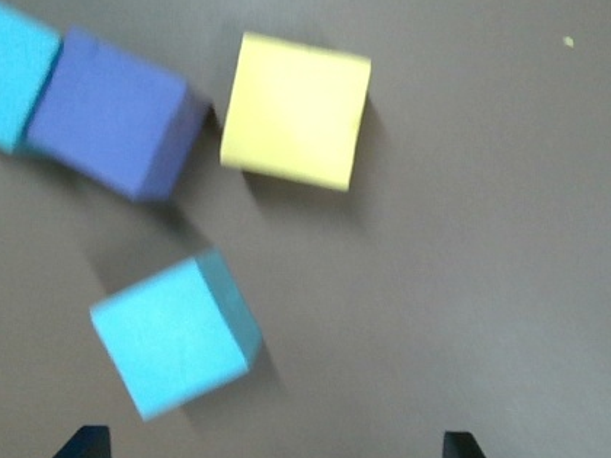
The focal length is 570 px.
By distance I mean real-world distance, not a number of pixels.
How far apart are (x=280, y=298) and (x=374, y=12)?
17.1cm

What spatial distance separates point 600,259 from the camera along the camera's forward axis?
321mm

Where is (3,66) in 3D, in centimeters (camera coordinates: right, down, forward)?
(-14.2, -7.7, 26.8)

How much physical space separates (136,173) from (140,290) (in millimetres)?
56

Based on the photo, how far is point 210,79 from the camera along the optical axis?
1.066 ft

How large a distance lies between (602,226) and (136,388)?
0.887 ft

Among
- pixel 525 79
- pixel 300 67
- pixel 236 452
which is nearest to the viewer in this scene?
pixel 300 67

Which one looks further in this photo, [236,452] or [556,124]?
[236,452]

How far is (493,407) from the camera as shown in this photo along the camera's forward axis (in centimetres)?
32.9

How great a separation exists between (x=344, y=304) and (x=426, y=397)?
0.245 ft

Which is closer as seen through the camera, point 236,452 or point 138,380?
point 138,380

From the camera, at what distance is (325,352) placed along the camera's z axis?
0.33 meters

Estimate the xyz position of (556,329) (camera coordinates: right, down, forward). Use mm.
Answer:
(147, 59, 325)

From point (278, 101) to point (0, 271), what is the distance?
0.669 feet

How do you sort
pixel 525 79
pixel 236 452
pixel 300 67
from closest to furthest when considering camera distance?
1. pixel 300 67
2. pixel 525 79
3. pixel 236 452

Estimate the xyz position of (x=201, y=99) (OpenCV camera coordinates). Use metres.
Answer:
(-0.056, -0.069, 0.304)

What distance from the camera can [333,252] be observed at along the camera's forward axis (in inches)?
12.90

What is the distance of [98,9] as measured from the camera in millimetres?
326

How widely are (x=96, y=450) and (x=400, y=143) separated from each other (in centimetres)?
23.6

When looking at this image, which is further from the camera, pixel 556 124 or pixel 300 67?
pixel 556 124

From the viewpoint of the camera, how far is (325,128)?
0.866 feet

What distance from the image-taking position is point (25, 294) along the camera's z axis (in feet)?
1.11

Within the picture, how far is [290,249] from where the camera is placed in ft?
1.08
